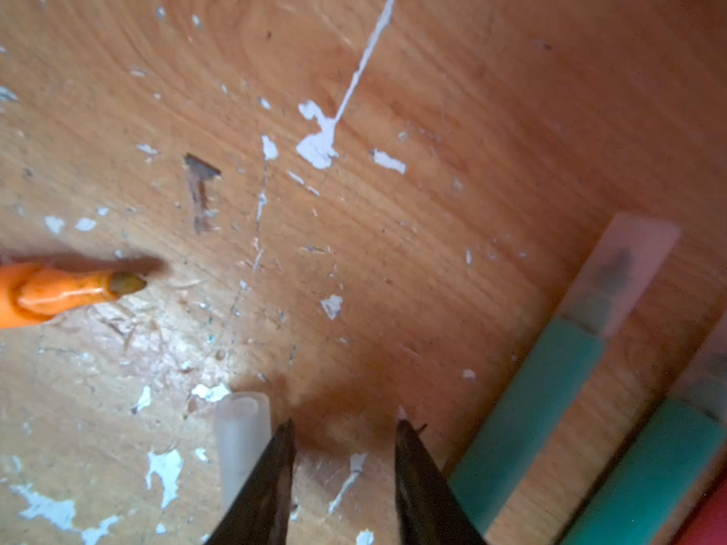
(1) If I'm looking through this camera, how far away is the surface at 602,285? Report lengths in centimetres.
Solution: 9.4 centimetres
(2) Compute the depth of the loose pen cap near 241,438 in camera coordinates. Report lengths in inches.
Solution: 3.6 inches
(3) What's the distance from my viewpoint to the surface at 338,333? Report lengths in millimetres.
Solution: 95 millimetres
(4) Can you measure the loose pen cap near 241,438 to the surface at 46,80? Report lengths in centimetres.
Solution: 10.6 centimetres
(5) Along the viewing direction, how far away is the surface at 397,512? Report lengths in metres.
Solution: 0.098 metres
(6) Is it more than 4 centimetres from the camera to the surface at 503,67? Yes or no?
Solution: yes
